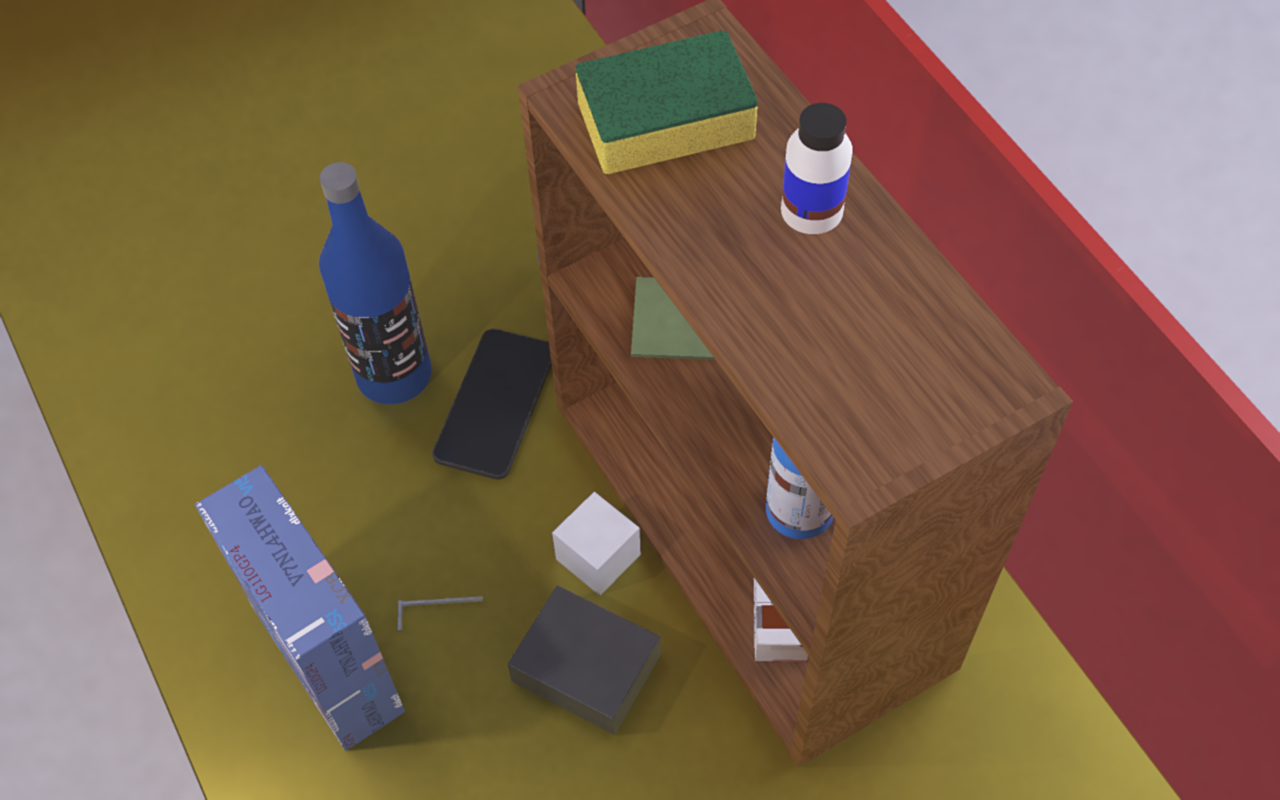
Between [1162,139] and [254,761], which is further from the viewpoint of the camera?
[1162,139]

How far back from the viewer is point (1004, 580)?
1418 millimetres

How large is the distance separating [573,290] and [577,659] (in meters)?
0.317

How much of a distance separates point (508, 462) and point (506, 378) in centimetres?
9.5

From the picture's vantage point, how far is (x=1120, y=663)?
1807 millimetres

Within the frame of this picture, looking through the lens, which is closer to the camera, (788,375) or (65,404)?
(788,375)

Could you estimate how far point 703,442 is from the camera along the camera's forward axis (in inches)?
48.44

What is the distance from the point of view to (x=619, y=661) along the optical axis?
1.339m

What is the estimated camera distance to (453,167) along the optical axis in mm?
1682

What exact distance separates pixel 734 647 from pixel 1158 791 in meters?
0.376

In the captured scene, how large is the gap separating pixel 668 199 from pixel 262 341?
63.7 cm

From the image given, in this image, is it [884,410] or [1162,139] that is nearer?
[884,410]

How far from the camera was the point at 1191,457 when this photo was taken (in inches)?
58.37

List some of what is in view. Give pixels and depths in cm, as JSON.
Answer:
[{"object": "box", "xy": [585, 659], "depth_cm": 134.1}, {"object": "hex key", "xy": [429, 603], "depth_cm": 141.2}]

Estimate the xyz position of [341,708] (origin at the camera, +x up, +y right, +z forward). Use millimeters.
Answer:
(-253, -244, 1277)

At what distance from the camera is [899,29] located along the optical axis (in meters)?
1.637

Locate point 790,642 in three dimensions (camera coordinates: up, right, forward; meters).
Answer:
(-0.207, 0.129, 1.334)

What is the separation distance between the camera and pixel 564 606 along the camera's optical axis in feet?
4.485
